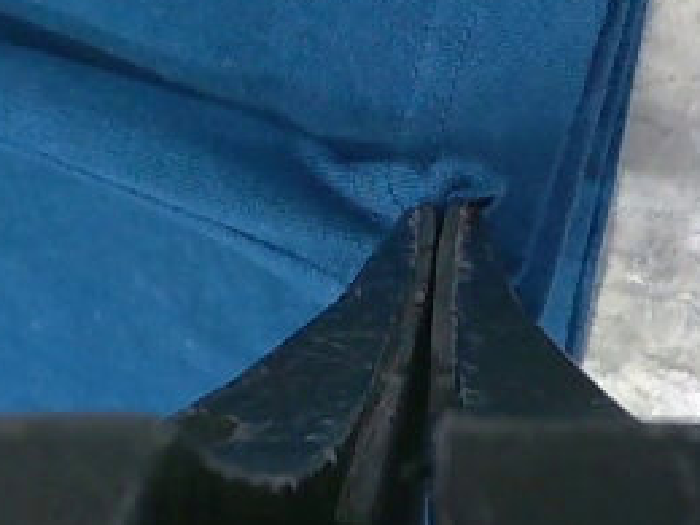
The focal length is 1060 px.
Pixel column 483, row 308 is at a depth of 10.6 cm.
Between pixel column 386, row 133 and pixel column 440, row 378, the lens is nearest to pixel column 440, row 378.
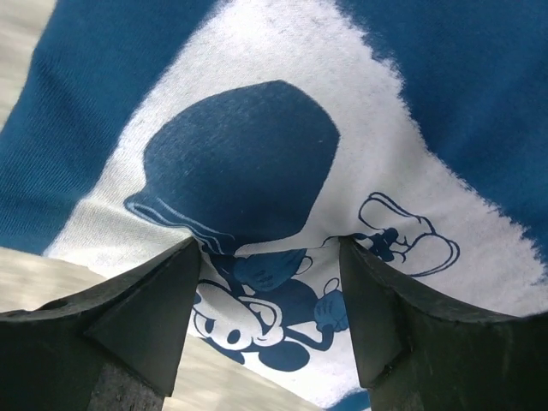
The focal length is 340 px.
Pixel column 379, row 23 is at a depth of 9.6 cm.
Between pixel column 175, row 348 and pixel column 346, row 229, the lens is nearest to pixel column 175, row 348.
